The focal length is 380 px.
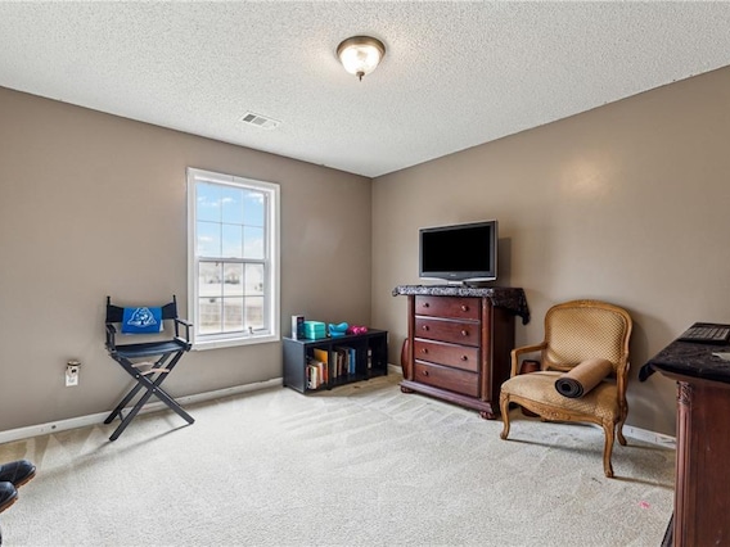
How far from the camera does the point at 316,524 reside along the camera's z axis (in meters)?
1.80

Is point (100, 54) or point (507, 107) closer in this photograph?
point (100, 54)

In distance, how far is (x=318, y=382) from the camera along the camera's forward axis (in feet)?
12.5

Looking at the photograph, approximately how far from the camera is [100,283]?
2.99 metres

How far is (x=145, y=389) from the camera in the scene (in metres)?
3.19

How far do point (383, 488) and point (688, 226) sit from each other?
263 cm

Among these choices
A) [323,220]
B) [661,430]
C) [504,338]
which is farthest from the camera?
[323,220]

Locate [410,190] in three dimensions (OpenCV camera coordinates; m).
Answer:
(0.54, -0.99, 4.54)

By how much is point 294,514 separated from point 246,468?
1.88ft

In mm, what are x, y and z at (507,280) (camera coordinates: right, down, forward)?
(1345, 66, 3637)

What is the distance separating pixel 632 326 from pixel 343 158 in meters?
3.11

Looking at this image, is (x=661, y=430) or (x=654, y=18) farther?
(x=661, y=430)

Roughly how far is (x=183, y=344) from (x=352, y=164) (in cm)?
271

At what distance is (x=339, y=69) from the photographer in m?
2.45

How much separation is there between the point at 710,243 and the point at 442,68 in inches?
82.1

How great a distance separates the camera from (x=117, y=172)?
10.1 feet

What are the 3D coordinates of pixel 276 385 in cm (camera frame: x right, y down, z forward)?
(-94, 120, 401)

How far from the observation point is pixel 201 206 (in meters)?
3.61

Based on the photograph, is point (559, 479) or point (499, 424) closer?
point (559, 479)

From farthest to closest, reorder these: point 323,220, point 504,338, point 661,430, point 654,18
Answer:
point 323,220 > point 504,338 > point 661,430 > point 654,18

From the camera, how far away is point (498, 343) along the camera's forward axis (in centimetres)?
329

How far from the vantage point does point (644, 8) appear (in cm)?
192

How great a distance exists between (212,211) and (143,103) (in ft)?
3.61
